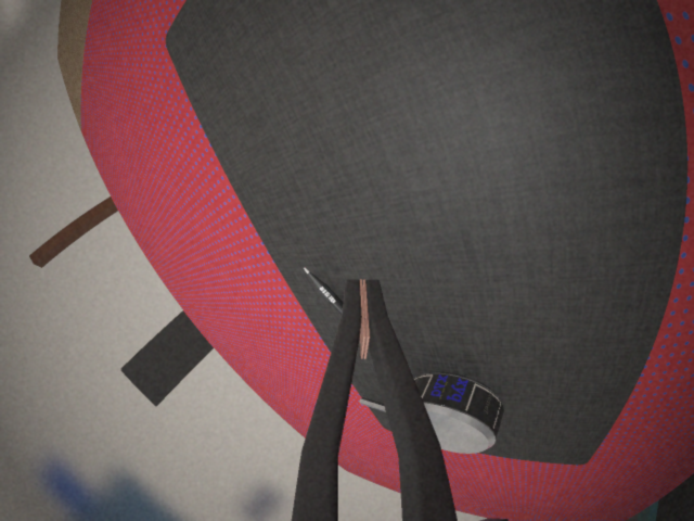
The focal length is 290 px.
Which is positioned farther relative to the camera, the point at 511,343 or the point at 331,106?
the point at 511,343

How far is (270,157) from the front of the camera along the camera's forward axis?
163 millimetres

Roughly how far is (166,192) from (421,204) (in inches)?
11.41

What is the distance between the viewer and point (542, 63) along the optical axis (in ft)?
0.219

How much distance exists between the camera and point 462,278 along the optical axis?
14.1 cm

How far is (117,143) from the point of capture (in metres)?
0.299

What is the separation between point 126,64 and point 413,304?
359mm

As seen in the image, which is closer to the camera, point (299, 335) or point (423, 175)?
point (423, 175)

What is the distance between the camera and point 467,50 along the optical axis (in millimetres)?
79

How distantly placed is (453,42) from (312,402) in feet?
1.573

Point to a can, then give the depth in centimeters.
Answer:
[461,410], 16.2 centimeters

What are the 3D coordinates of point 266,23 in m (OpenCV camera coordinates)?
(-0.041, -0.122, 0.108)

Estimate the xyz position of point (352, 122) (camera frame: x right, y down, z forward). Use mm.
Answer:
(3, -64, 123)

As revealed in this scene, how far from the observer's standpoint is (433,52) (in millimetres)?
86

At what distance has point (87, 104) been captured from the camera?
30.9 centimetres

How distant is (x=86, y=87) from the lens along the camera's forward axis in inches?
10.93

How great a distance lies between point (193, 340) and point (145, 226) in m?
1.246

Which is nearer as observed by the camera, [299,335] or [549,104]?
[549,104]
